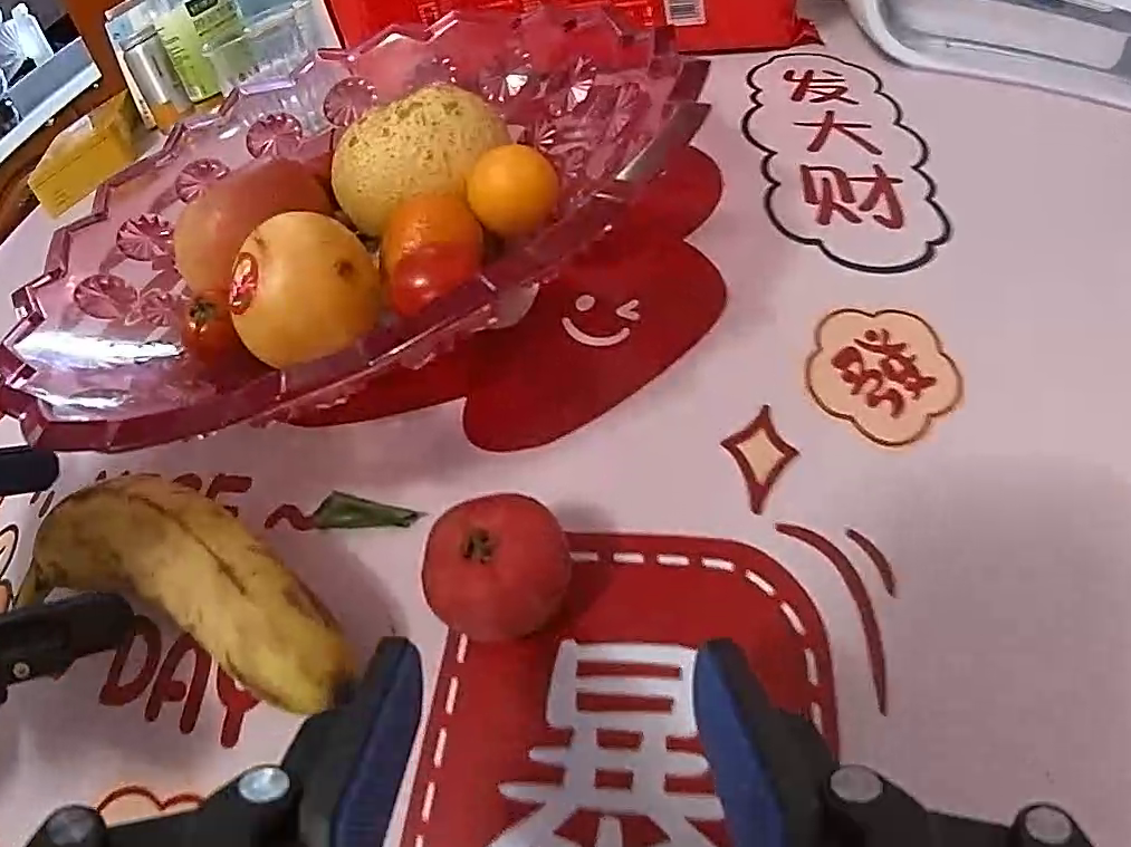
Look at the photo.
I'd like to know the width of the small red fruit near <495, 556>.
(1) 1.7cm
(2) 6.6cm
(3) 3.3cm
3

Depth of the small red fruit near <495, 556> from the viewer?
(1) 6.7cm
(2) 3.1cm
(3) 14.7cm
3

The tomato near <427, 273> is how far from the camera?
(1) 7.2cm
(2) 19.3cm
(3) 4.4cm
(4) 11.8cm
2

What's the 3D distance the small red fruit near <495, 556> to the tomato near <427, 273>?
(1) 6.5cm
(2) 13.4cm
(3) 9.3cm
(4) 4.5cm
3

